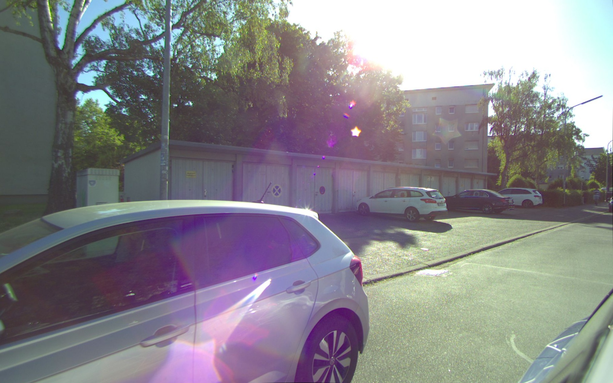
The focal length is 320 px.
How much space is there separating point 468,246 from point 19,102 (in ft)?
72.9

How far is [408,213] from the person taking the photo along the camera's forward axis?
14.1 m

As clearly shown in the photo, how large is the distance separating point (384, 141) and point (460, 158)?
17773 mm

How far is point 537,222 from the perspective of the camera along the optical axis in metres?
14.3

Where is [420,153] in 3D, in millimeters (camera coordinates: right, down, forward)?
(20530, -5712, 54996)

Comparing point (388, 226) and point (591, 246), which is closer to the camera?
point (591, 246)

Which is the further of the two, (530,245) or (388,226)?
(388,226)

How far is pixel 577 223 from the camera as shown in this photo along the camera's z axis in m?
14.4

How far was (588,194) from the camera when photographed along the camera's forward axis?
32421 mm

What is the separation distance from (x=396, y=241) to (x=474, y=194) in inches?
540

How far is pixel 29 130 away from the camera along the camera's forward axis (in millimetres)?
17491

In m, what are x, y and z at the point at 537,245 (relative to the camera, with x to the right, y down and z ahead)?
(6.54, 1.54, 8.80)

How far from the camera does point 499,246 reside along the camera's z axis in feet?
28.6

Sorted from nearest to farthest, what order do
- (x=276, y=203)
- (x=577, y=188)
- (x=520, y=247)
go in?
(x=276, y=203), (x=520, y=247), (x=577, y=188)

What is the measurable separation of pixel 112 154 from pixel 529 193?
45.4m

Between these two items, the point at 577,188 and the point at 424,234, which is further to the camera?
the point at 577,188

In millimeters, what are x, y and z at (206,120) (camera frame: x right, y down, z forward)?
(-5263, -3531, 17338)

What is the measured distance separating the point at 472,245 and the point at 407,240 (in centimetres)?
172

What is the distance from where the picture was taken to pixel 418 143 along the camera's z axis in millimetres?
49950

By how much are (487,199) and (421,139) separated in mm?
33416

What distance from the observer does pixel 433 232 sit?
10.6 m

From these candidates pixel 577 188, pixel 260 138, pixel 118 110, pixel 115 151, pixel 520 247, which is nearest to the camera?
pixel 520 247

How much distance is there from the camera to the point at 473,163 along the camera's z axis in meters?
47.5
